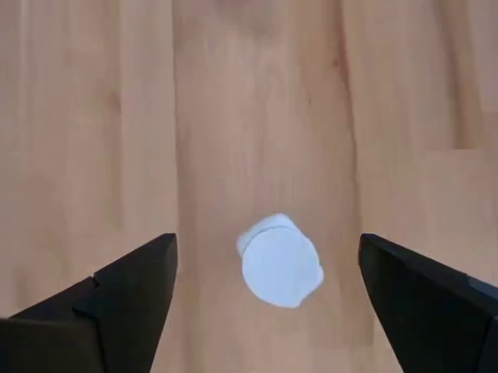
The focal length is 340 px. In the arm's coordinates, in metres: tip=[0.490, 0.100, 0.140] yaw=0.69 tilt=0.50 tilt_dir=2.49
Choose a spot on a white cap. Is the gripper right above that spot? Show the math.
White cap: at (282, 270)
Going straight down, the gripper lands at: (276, 241)
Offset right in the image: about 0.002 m
Offset up in the image: about -0.015 m
Image right, in the arm's axes = (cos(yaw), sin(yaw)) = (cos(0.69), sin(0.69)) = (0.771, 0.637)
Image up, in the arm's axes = (-sin(yaw), cos(yaw)) = (-0.637, 0.771)
Move = offset right * image right + offset up * image up = 0.002 * (0.771, 0.637) + (-0.015) * (-0.637, 0.771) = (0.011, -0.010) m
Target = tip + move = (0.490, 0.100) + (0.011, -0.010) = (0.501, 0.090) m
Distance to move = sqrt(0.011^2 + (-0.010)^2) = 0.015 m
Lined up (within 0.02 m)? 0.015 < 0.02, so yes
